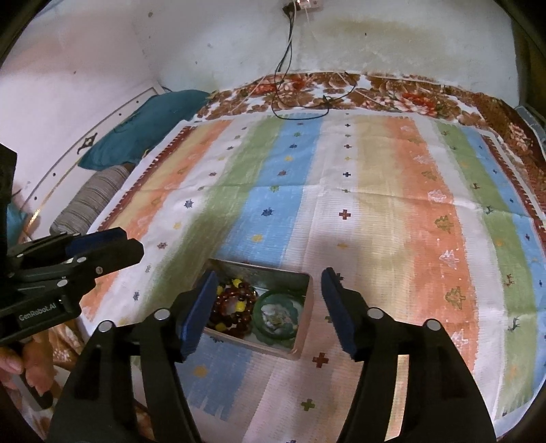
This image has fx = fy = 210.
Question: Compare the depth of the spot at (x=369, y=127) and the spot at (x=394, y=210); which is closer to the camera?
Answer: The spot at (x=394, y=210)

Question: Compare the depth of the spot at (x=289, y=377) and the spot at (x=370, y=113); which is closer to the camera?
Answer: The spot at (x=289, y=377)

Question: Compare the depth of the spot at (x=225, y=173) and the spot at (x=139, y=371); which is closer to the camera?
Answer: The spot at (x=139, y=371)

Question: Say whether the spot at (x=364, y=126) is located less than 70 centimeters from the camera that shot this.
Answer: Yes

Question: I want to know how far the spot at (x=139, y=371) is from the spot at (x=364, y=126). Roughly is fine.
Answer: ~75 centimeters

